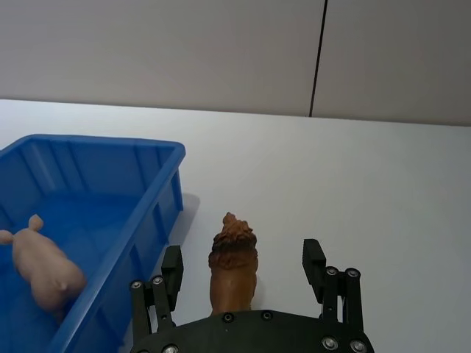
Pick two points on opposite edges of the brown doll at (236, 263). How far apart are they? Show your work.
Actual size ~ 3.3 cm
Edge pixels: (208, 263), (257, 263)
Apparent size = 257 - 208 = 49 px
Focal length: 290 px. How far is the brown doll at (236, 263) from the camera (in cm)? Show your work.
Distance = focal length * actual size / apparent size = 290 * 3.3 / 49 = 19.5 cm
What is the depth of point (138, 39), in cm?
49.2
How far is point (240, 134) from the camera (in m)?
0.46
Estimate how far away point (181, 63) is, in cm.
50.4
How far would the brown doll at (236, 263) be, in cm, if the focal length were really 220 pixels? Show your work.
Distance = focal length * actual size / apparent size = 220 * 3.3 / 49 = 14.8 cm
